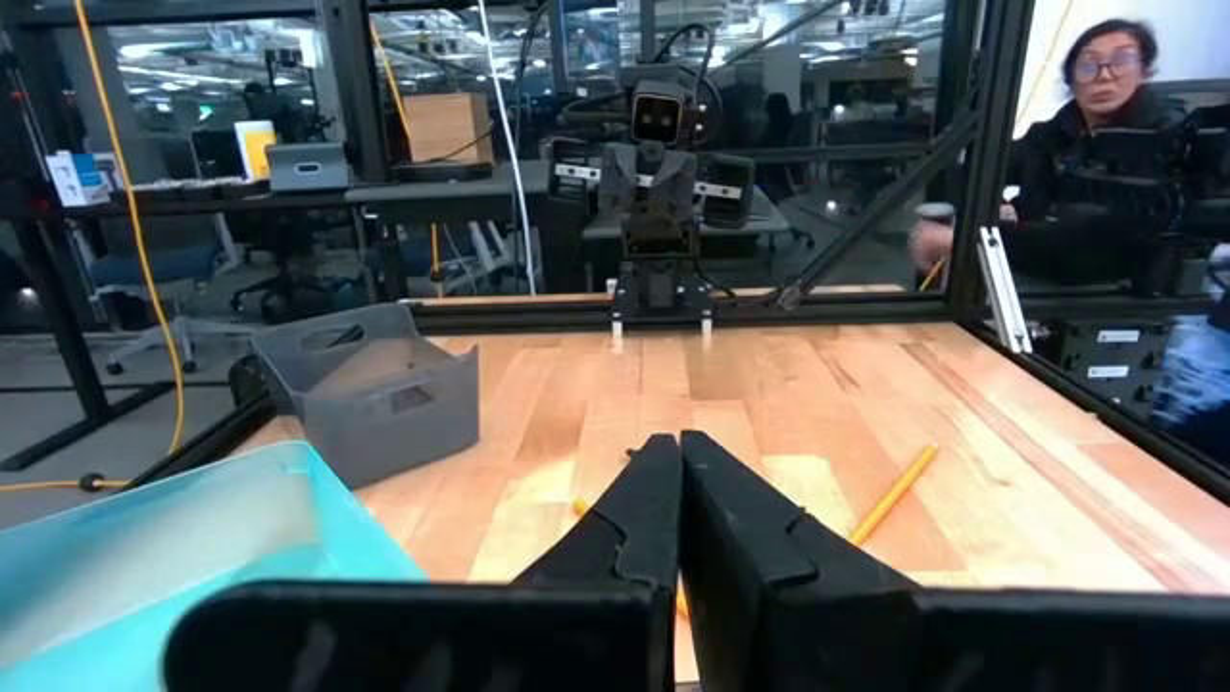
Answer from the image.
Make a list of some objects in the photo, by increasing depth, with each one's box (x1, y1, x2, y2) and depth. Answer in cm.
1. teal plastic bin: [0, 442, 425, 692]; 33.6 cm
2. gray plastic bin: [252, 304, 479, 488]; 43.2 cm
3. cardboard box: [404, 92, 494, 163]; 129.3 cm
4. gray plastic box: [265, 142, 350, 192]; 189.3 cm
5. office chair: [73, 215, 256, 375]; 332.5 cm
6. office chair: [231, 210, 334, 323]; 362.2 cm

